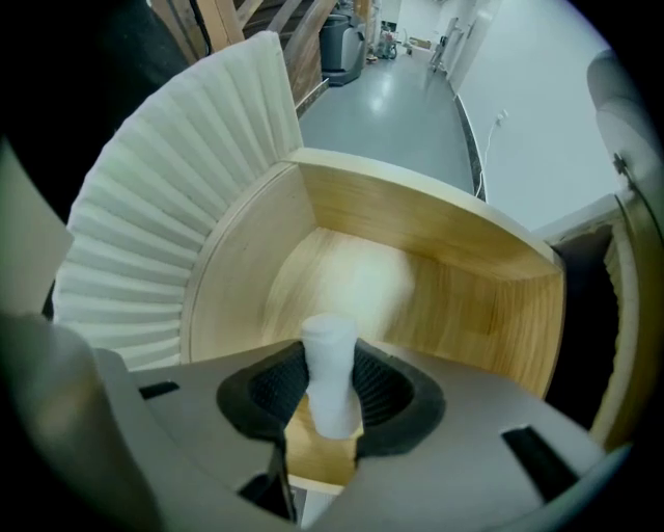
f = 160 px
Of the surface at 269,258 and the surface at 270,311, the camera is farther from the surface at 270,311.
Of the surface at 293,373 and the surface at 370,236, the camera is farther from the surface at 370,236.
Of the surface at 404,136 and the surface at 259,308, the camera is farther from the surface at 404,136.
The camera is separated from the surface at 415,255 by 17.8 cm.
The estimated distance from the surface at 415,255 to the surface at 293,373 is 17.6 cm.
Measured in 3D, the distance from the surface at 404,136 to the surface at 270,311 is 59.9 cm.
